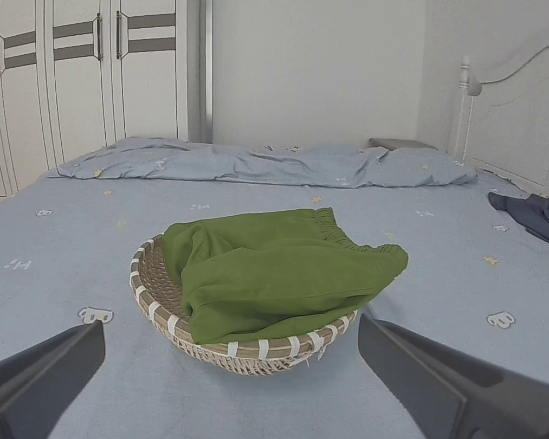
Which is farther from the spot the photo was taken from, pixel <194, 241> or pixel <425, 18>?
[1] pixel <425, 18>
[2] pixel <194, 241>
1
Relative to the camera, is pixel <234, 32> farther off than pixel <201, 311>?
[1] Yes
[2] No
1
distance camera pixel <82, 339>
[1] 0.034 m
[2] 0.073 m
2
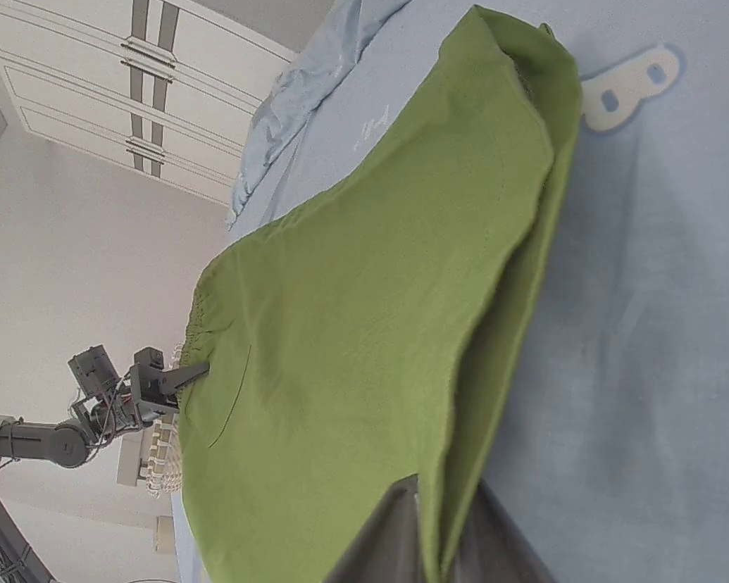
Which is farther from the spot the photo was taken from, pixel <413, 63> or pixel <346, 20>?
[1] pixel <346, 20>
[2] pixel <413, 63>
1
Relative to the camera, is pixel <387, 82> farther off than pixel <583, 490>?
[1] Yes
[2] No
1
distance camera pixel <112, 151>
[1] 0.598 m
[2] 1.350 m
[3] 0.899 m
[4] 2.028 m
4
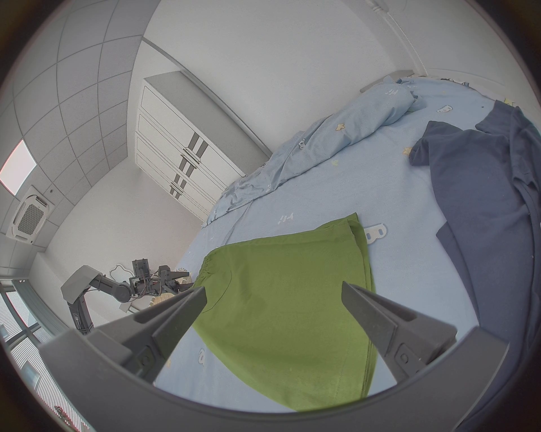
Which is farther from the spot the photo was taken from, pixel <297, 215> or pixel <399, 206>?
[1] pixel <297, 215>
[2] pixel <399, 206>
1
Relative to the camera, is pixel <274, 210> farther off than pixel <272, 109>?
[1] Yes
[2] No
2
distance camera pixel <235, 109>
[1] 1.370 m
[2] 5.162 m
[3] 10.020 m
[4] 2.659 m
1
